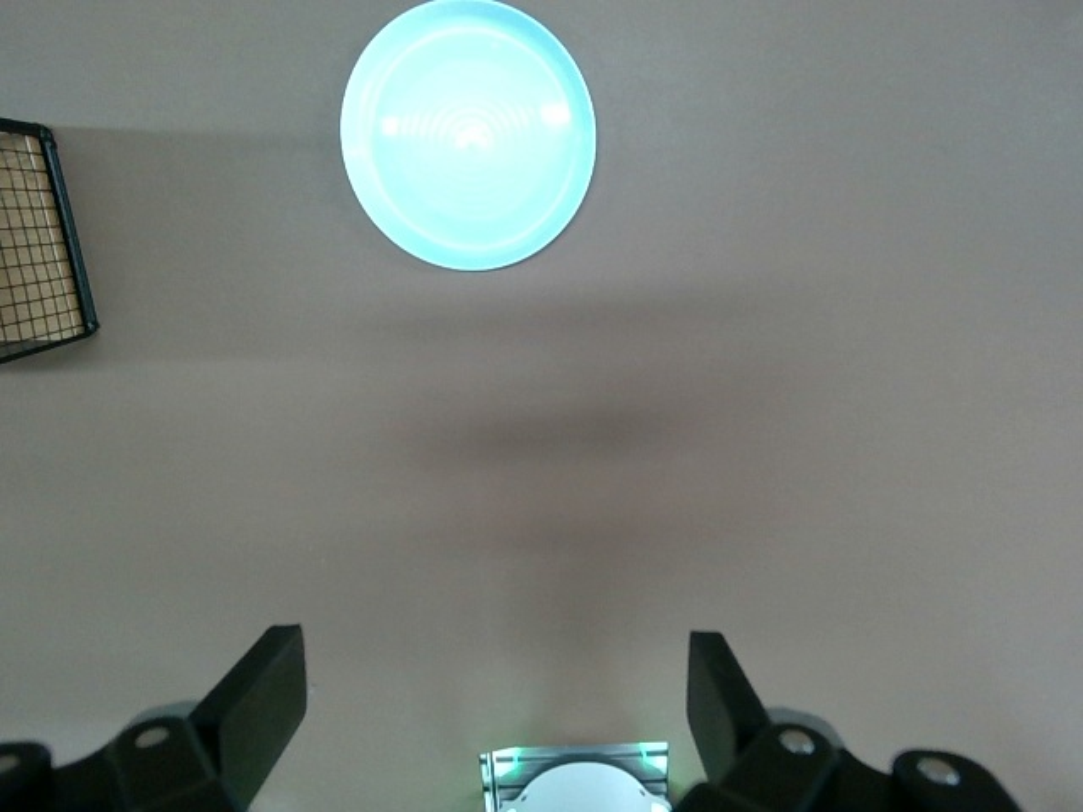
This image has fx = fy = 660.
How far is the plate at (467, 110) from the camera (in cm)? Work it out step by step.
Physical size ≈ 18.7 cm
Edges: (340, 135), (594, 135)
Apparent size = 594 − 340 = 254 px
Depth = focal length × physical size / apparent size = 660 × 18.7 / 254 = 48.6 cm
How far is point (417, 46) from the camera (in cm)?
46.7
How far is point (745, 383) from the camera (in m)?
0.554
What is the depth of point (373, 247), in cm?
51.6
